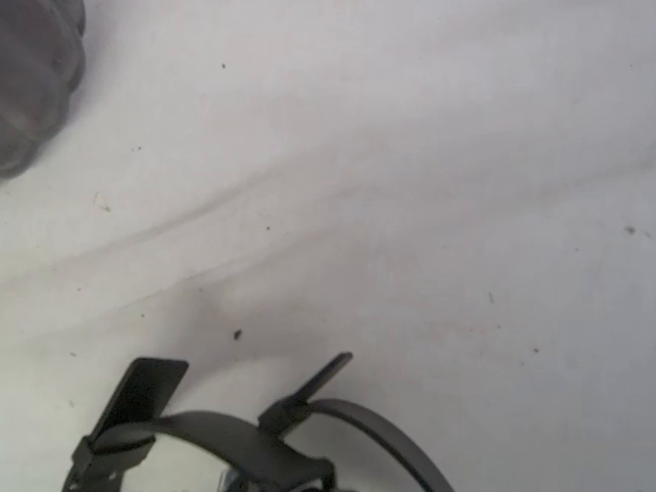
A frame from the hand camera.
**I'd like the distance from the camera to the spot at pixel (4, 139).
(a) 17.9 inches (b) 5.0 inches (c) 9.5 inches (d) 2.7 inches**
(b) 5.0 inches

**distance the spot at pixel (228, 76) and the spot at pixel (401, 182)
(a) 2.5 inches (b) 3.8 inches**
(a) 2.5 inches

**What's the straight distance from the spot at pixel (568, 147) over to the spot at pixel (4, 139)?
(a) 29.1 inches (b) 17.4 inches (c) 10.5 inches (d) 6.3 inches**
(d) 6.3 inches

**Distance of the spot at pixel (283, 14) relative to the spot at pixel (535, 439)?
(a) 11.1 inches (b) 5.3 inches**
(b) 5.3 inches

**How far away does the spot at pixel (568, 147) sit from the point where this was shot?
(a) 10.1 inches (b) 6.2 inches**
(b) 6.2 inches

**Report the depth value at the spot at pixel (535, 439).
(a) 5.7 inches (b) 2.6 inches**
(a) 5.7 inches

